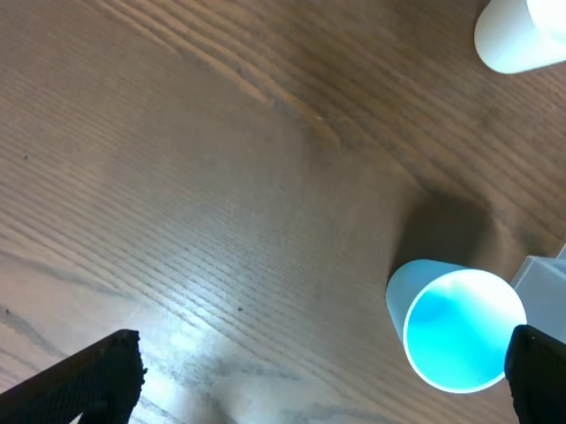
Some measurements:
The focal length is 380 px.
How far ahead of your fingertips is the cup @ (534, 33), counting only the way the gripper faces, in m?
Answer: 0.18 meters
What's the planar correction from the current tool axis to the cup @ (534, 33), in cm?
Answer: 13 centimeters right / 7 centimeters up
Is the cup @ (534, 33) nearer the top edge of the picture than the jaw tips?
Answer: yes
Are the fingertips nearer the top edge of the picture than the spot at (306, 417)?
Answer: yes
